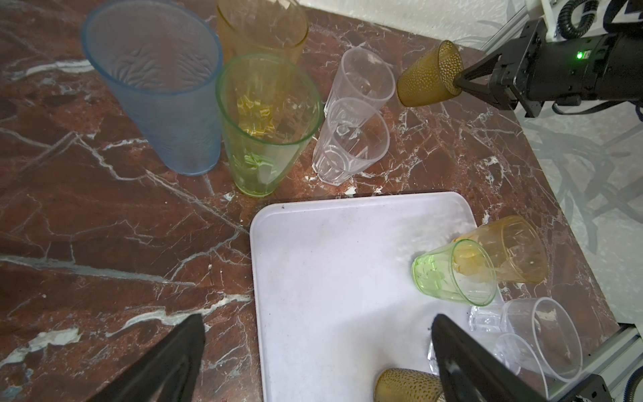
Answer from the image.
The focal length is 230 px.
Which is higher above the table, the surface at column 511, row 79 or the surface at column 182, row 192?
the surface at column 511, row 79
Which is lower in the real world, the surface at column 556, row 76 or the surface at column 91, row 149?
the surface at column 91, row 149
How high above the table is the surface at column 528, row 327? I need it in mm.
approx. 88mm
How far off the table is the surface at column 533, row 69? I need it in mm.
approx. 189mm
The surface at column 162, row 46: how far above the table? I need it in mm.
approx. 108mm
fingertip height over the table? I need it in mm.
approx. 184mm
